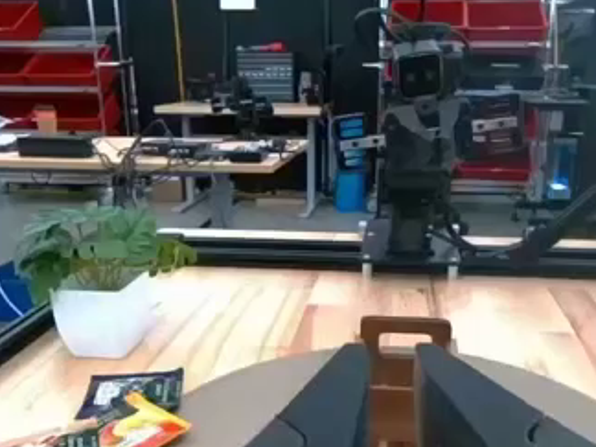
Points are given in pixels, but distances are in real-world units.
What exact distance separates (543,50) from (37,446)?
4425 mm

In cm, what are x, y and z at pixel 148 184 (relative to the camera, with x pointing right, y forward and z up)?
(-58.9, 241.7, 14.7)

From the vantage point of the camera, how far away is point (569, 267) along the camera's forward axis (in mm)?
724

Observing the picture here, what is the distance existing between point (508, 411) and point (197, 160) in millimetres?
2106

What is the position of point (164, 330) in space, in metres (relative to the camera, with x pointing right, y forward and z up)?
(-0.133, 0.600, -0.108)

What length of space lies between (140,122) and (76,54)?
67.4cm

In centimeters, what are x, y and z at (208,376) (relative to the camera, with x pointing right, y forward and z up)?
(-7.6, 50.7, -13.1)

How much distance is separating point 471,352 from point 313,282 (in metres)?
0.245

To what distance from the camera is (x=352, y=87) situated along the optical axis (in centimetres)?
463.1

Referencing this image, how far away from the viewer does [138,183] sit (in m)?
2.440

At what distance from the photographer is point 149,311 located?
1.920 feet

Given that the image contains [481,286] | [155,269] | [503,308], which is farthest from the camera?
[481,286]

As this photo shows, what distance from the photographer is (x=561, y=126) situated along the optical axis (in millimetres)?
3935

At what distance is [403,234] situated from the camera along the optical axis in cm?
74.5

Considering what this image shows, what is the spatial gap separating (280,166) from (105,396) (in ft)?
5.547

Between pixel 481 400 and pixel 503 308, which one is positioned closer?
pixel 481 400

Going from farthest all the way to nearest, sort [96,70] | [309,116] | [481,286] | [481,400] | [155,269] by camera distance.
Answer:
[96,70] → [309,116] → [481,286] → [155,269] → [481,400]

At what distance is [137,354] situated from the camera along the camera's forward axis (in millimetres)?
550

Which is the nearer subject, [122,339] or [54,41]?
[122,339]

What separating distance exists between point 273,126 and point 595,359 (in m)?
3.965

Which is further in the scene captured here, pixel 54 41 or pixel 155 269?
pixel 54 41

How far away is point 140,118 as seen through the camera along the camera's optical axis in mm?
5009

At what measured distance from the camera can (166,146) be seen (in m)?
2.384
